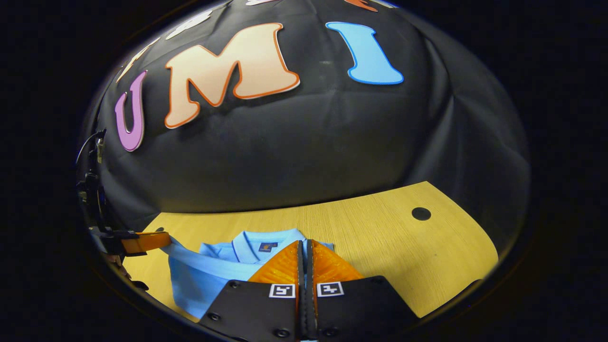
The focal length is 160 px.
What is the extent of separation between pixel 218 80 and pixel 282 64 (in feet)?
0.492

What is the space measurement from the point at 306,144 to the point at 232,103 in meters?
0.202

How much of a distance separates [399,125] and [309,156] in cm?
27.1

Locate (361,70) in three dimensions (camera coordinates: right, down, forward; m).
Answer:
(0.139, -0.289, 0.263)

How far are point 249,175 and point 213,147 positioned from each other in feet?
0.394

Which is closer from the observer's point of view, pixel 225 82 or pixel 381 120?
pixel 225 82

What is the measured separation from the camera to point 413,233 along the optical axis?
24.7cm

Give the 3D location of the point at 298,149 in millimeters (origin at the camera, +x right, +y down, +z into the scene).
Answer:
(-14, -66, 343)

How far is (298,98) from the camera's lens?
28.7 cm

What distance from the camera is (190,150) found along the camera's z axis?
305 millimetres

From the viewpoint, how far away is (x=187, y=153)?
30.7 cm

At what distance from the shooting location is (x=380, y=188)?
17.02 inches

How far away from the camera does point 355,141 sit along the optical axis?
348 mm

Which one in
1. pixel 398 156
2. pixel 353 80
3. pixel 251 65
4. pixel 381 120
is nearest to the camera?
pixel 251 65

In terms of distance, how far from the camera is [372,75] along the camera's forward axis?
0.269 m

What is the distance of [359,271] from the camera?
20.5cm

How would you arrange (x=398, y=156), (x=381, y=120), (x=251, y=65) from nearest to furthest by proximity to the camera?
1. (x=251, y=65)
2. (x=381, y=120)
3. (x=398, y=156)

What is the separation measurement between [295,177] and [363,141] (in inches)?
7.90

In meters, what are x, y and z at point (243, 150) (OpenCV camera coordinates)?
(-0.141, -0.064, 0.328)

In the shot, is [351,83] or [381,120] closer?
[351,83]

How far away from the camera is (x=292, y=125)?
31.5 centimetres

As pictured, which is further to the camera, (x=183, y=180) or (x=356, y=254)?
(x=183, y=180)

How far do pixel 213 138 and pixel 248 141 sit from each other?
9.0 centimetres
